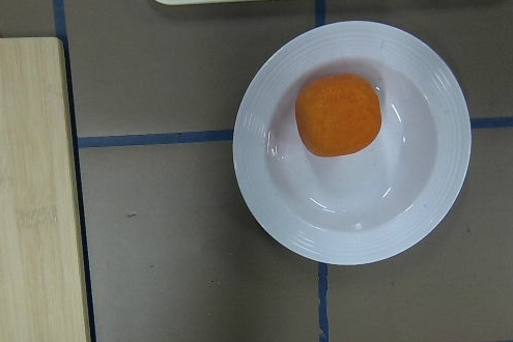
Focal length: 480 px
Centered and lined up on top of the orange at pixel <338, 112>, would the plate at pixel <361, 206> extend past both ends of it?
Answer:
yes
Holding which one near the lens would let the robot see less of the scene, the orange at pixel <338, 112> or the plate at pixel <361, 206>?
Answer:
the plate
